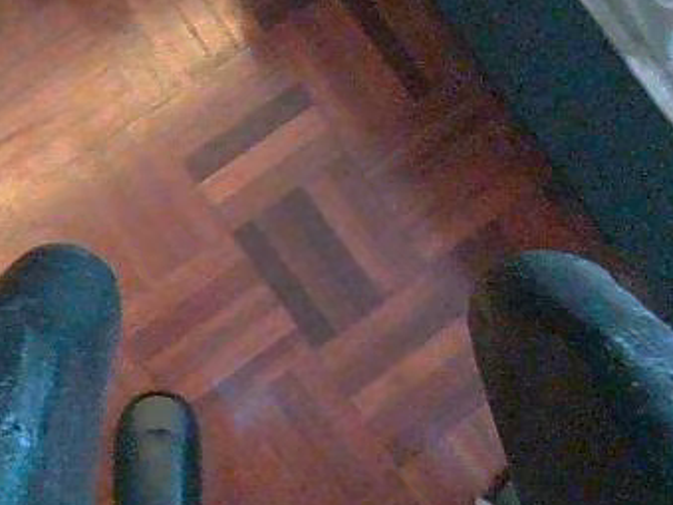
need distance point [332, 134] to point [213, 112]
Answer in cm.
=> 11 centimetres
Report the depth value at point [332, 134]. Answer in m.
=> 0.71 metres
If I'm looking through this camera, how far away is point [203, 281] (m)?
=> 0.68 metres
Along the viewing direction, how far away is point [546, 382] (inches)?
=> 3 inches
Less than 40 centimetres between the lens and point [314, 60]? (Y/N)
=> N
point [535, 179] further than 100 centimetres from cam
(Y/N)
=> N
